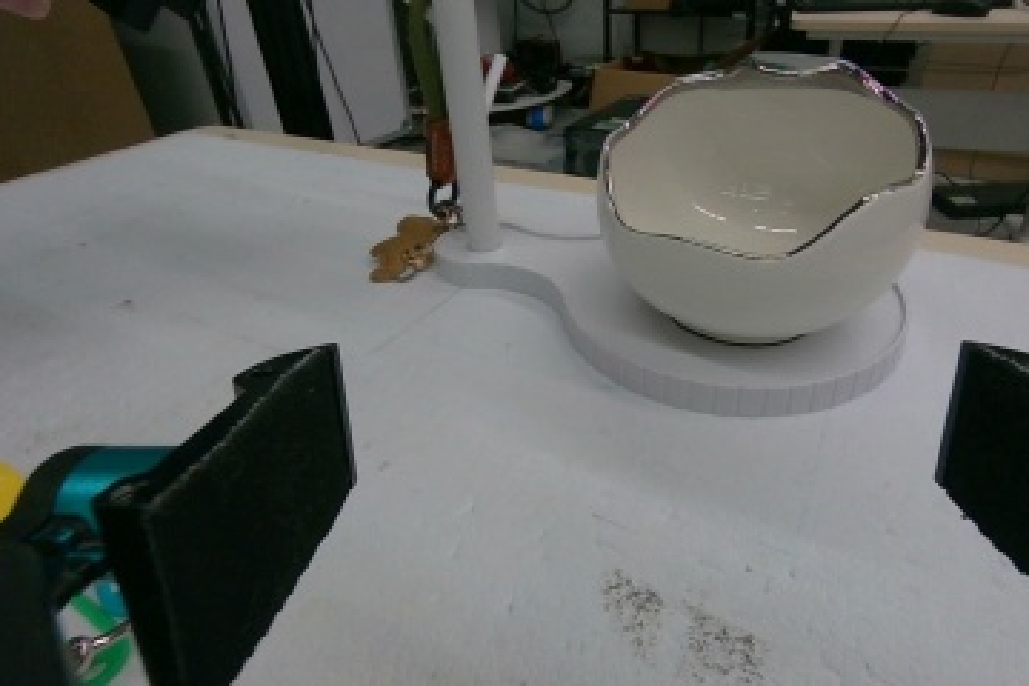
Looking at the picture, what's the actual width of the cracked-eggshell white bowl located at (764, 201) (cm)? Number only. 12.4
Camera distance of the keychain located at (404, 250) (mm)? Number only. 371
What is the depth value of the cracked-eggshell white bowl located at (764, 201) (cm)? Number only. 30.8
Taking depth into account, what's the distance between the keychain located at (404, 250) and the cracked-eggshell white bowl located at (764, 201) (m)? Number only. 0.206
